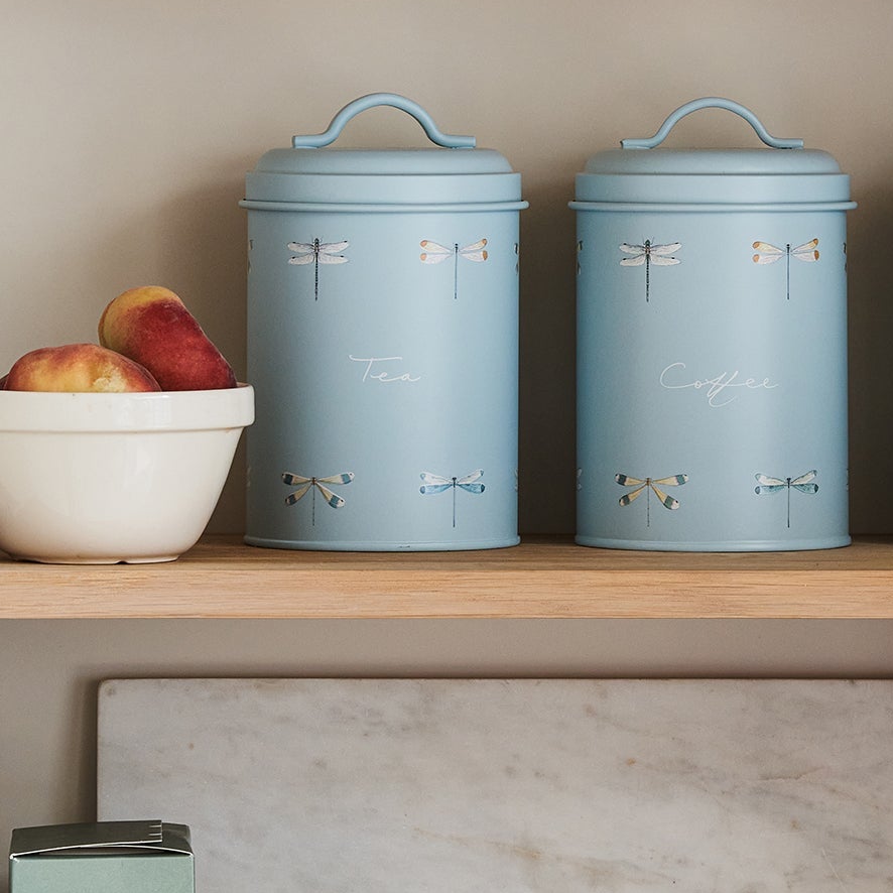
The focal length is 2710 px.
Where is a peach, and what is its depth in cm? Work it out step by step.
Pixel: (78, 372)
Edge pixels: (7, 372), (155, 378)
Apparent size = sqrt((155 - 7)**2 + (378 - 372)**2) = 148 px
Real size ~ 5.9 cm
Distance = focal length * real size / apparent size = 2710 * 5.9 / 148 = 108.0 cm
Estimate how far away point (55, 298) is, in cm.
124.3
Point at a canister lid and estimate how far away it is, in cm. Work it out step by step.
Pixel: (712, 171)
Edge pixels: (582, 171), (848, 177)
Apparent size = sqrt((848 - 582)**2 + (177 - 171)**2) = 266 px
Real size ~ 11.3 cm
Distance = focal length * real size / apparent size = 2710 * 11.3 / 266 = 115.1 cm
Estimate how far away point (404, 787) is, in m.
1.24
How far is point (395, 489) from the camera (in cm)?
114.0
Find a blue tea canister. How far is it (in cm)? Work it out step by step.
Pixel: (382, 344)
Edge pixels: (382, 94), (386, 547)
Apparent size = sqrt((386 - 382)**2 + (547 - 94)**2) = 453 px
Real size ~ 19.2 cm
Distance = focal length * real size / apparent size = 2710 * 19.2 / 453 = 114.9 cm
